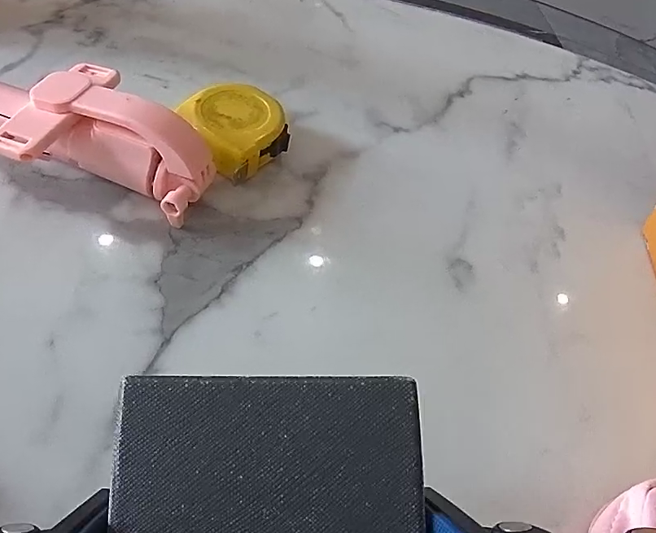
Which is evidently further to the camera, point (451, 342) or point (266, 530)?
point (451, 342)

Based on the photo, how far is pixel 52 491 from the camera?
189 millimetres

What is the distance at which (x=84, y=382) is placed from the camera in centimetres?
21.8

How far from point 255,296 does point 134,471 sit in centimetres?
14.6

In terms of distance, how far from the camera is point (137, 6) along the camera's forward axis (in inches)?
15.34

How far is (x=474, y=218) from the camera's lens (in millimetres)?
322

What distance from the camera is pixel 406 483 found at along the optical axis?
11.9cm

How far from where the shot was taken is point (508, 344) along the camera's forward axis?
10.81 inches

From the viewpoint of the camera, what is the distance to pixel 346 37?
0.41m

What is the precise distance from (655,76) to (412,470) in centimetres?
180.2

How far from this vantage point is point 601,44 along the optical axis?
1.53 metres

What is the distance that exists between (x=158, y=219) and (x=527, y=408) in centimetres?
18.8

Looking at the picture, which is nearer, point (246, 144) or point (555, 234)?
point (246, 144)

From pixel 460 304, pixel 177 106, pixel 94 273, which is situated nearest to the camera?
pixel 94 273

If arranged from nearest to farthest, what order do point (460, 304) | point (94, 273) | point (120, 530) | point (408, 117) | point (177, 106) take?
point (120, 530)
point (94, 273)
point (460, 304)
point (177, 106)
point (408, 117)

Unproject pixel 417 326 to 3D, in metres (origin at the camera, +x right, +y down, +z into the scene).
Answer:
(0.040, 0.026, 0.269)

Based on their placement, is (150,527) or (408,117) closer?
(150,527)

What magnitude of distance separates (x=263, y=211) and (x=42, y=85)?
124 mm

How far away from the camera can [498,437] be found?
24.3cm

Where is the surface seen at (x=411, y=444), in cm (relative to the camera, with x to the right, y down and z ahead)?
(1.8, 3.7, 12.3)

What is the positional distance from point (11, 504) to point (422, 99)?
0.33 m

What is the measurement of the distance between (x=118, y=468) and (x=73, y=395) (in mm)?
111

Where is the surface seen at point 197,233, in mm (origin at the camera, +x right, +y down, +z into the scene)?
(-59, -16, 274)
